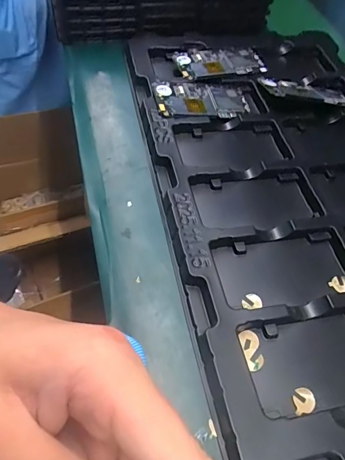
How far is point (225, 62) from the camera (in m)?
0.525
